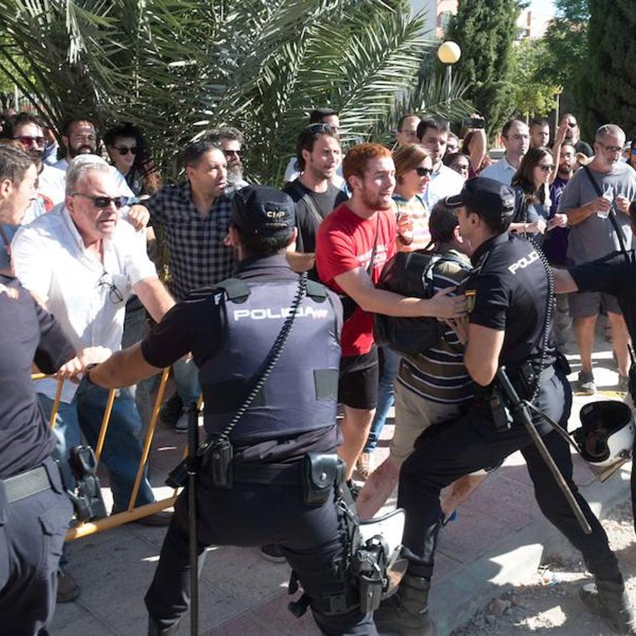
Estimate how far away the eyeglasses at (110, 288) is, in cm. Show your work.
Endpoints: (103, 272), (123, 304)
Actual span ≈ 17.0 cm
Apparent span = √((123 − 103)² + (304 − 272)²) = 38 px
Focal length ≈ 790 px
Distance from the camera = focal length × actual span ÷ apparent span = 790 × 17.0 ÷ 38 = 353.4 cm
